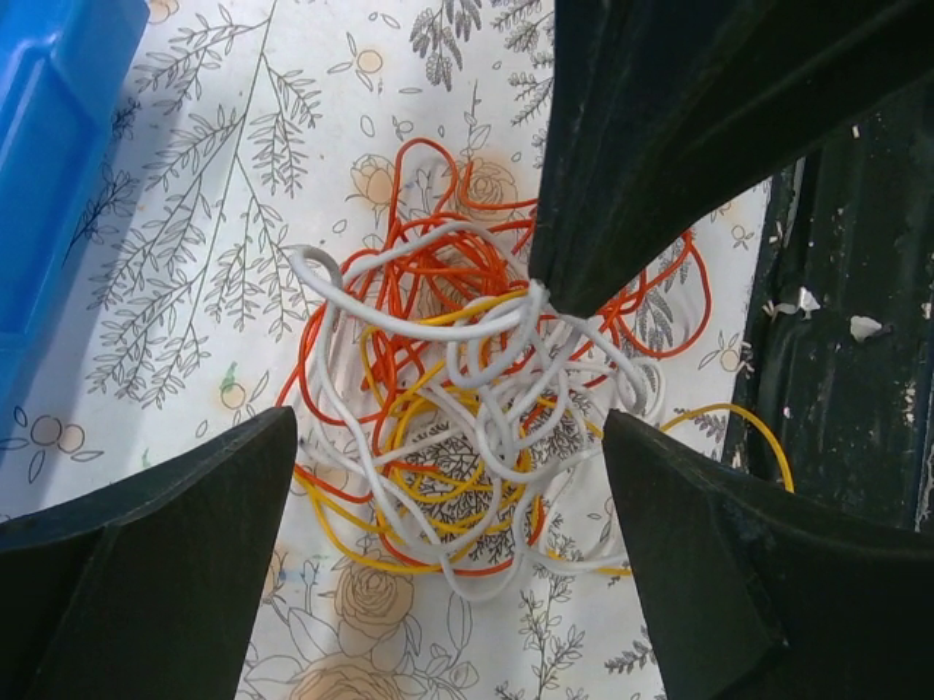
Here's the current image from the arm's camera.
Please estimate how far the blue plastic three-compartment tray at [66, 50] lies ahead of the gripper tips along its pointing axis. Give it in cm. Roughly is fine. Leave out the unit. 7
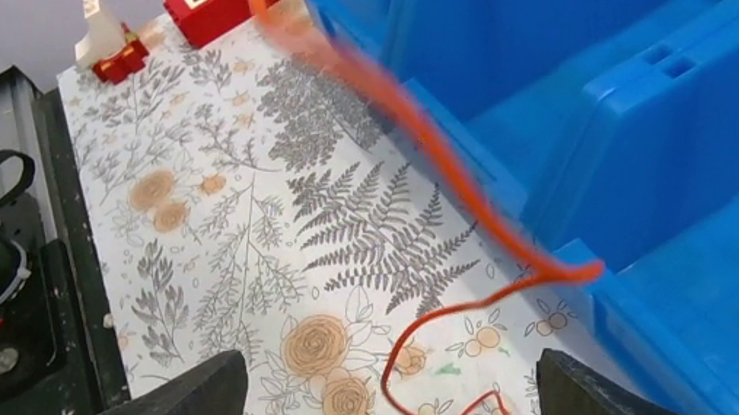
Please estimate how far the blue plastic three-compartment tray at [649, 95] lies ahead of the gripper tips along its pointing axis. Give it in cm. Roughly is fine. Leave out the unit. 11
